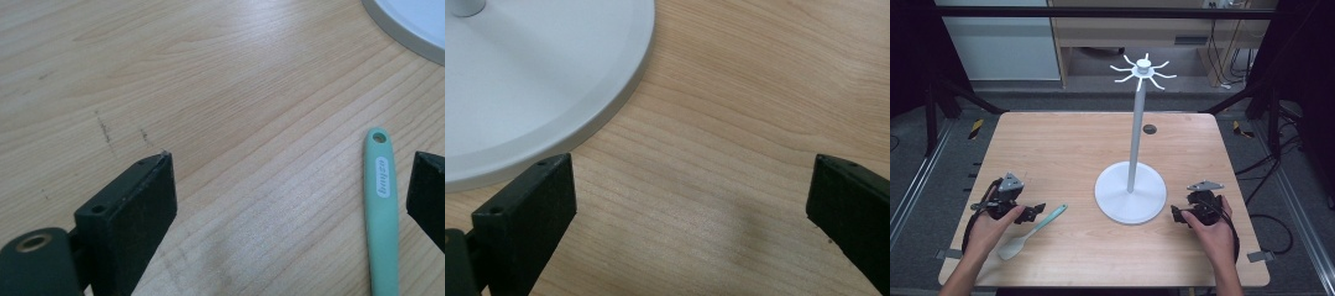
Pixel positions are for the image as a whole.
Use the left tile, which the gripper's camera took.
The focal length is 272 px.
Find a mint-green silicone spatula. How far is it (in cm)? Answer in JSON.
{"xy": [383, 210], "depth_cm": 14.4}
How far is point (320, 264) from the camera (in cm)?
13.7
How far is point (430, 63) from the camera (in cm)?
20.2
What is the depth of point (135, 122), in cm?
18.0
